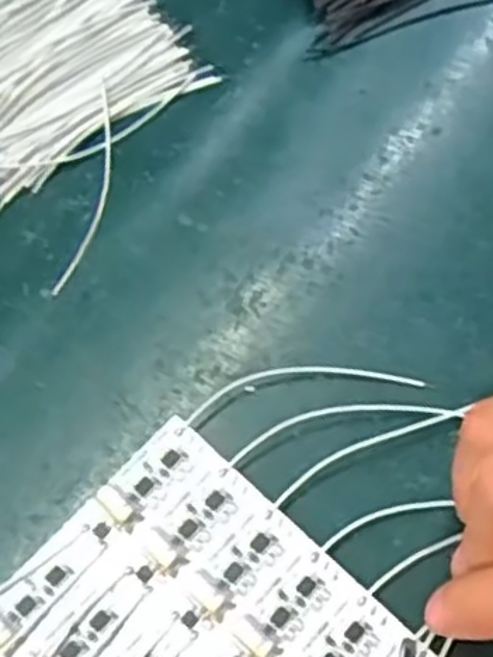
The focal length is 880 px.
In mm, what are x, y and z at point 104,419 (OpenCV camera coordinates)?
(-43, 28, 270)

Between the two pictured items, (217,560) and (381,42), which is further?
(381,42)

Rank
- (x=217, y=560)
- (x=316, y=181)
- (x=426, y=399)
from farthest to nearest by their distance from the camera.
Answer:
(x=316, y=181), (x=426, y=399), (x=217, y=560)

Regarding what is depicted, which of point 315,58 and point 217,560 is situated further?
point 315,58

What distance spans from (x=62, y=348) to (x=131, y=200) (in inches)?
2.30

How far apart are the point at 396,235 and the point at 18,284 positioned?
12.6 centimetres

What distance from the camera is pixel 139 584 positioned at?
24.6 cm

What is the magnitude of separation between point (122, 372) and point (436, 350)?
0.100 meters

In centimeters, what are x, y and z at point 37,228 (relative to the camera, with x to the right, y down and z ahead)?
(-7.0, -3.3, 29.8)

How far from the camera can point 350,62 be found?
32.8 centimetres

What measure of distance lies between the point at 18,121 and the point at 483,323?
170mm

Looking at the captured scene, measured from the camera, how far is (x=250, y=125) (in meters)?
0.316

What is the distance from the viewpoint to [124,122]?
0.314 meters

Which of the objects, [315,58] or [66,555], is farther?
[315,58]

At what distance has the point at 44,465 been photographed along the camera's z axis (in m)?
0.263

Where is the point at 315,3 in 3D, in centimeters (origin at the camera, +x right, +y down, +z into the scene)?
(2.5, -12.0, 33.3)

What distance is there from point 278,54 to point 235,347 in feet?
0.386

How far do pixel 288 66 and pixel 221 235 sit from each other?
2.91 inches

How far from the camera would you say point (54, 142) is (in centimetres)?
30.6

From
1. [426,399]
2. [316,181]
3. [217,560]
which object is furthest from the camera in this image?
[316,181]

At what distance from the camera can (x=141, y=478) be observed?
0.844ft

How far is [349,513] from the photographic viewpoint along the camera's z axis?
0.851ft

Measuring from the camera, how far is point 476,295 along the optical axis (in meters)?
0.291
